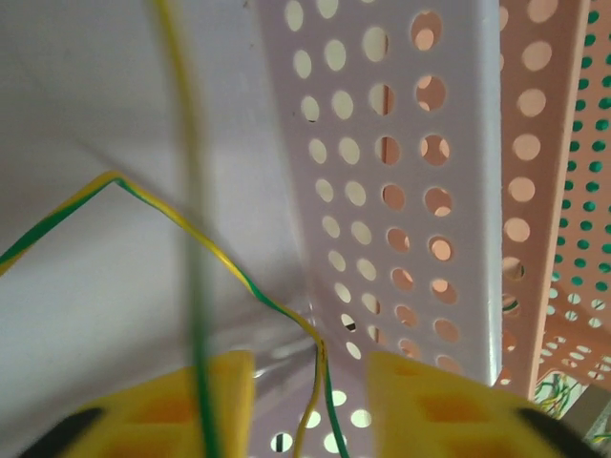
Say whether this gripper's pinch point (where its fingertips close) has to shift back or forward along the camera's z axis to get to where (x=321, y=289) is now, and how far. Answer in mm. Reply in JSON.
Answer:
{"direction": "forward", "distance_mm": 60}

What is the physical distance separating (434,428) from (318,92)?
0.094 meters

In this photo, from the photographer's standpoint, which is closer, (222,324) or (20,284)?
(20,284)

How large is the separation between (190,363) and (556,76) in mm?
158

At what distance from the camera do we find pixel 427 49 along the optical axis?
0.087 metres

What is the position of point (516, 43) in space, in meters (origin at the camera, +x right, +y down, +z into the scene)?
(0.073, -0.064, 0.128)

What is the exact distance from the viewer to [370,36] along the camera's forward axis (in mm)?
96

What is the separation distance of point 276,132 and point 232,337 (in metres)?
0.081

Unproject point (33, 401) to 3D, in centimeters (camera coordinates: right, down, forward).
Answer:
(-7.9, 5.0, 11.0)

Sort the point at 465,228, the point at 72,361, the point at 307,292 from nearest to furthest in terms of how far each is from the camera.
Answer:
1. the point at 465,228
2. the point at 72,361
3. the point at 307,292

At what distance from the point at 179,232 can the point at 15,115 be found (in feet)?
0.177

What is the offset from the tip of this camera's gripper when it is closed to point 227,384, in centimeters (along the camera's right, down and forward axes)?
(-1.6, -0.4, -2.0)

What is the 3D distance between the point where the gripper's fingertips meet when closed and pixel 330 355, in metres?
0.075

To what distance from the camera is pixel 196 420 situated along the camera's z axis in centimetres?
6.3

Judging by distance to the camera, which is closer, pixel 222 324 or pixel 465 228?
pixel 465 228

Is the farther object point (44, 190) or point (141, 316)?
point (141, 316)

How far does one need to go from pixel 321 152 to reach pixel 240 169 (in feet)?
0.106

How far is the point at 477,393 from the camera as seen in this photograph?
2.72 inches

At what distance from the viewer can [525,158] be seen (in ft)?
0.425

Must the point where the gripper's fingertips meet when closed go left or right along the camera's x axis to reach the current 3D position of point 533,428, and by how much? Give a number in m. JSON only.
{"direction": "right", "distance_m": 0.035}

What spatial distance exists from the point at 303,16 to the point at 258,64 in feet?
0.092

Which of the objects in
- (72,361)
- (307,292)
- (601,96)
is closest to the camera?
(72,361)

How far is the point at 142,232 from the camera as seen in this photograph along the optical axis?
121 mm

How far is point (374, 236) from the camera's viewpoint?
4.62 inches

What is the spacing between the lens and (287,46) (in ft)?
0.389

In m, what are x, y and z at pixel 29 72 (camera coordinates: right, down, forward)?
(-0.071, -0.041, 0.096)

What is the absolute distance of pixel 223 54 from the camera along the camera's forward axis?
0.126 metres
